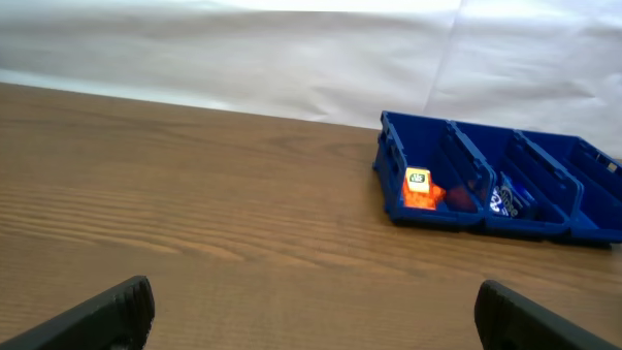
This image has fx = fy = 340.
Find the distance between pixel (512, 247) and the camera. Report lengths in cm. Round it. It's roughly 39 cm from the lens.
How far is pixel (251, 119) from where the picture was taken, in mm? Roughly 598 mm from the viewpoint.
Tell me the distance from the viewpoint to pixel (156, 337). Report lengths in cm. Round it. 25 cm.
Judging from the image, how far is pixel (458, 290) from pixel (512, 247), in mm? It comes to 117 mm.
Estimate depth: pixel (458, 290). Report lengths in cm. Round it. Somewhere near 33 cm.
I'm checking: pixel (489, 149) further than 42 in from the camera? no
